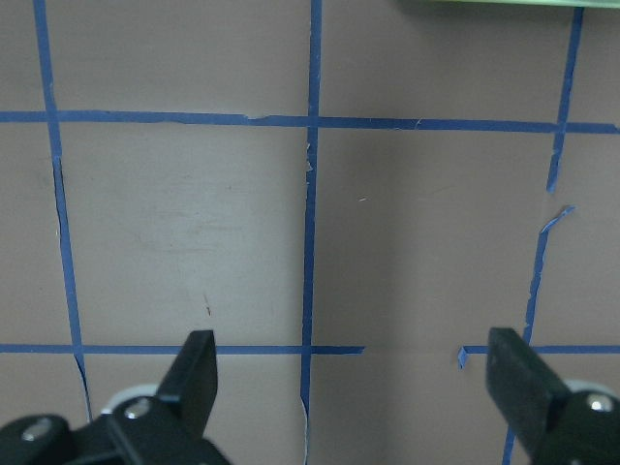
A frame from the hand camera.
Which is more close to camera, the spot at pixel (542, 397) or the spot at pixel (578, 311)? Answer: The spot at pixel (542, 397)
What's the camera depth reading for the spot at pixel (143, 339)? Answer: 47.1 cm
Need to know the nearer one: the spot at pixel (265, 356) or the spot at pixel (58, 40). Answer: The spot at pixel (58, 40)
Tell me how far into the scene the spot at pixel (102, 94) sits, measured from the camera. Answer: 40.9 cm
Calculate the distance from the spot at pixel (428, 243) to the spot at pixel (542, 397). Answer: 35.7 cm
